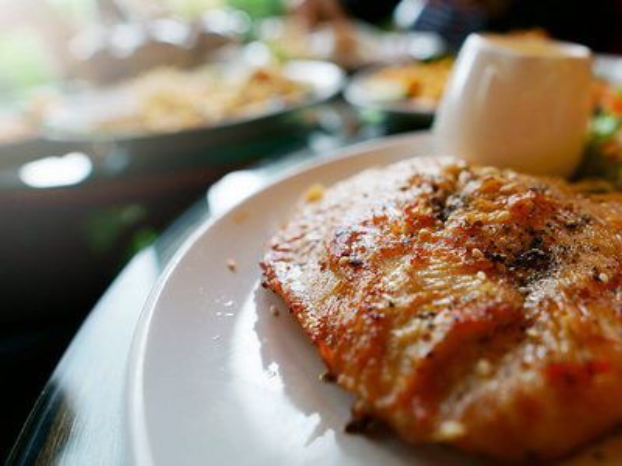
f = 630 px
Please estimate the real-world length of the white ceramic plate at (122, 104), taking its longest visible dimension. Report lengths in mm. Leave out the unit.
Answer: 211
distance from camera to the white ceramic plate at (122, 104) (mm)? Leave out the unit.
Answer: 449
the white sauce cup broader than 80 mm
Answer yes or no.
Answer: No.
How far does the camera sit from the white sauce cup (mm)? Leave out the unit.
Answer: 274
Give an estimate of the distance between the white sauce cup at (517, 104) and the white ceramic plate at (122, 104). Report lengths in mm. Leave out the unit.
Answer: 296
